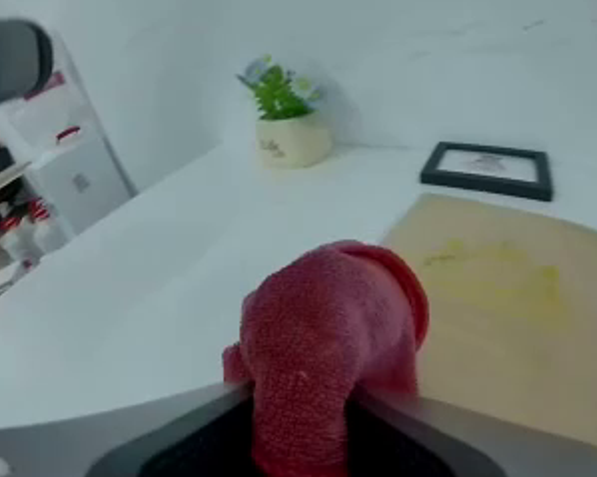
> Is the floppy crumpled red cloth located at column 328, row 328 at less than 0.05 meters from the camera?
no
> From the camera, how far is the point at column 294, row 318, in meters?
0.090 meters
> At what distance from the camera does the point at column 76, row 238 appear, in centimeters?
45.0 centimeters
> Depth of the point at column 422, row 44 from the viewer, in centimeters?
34.0 centimeters
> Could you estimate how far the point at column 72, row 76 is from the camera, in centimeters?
88.7 centimeters
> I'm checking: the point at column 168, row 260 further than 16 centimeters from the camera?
yes
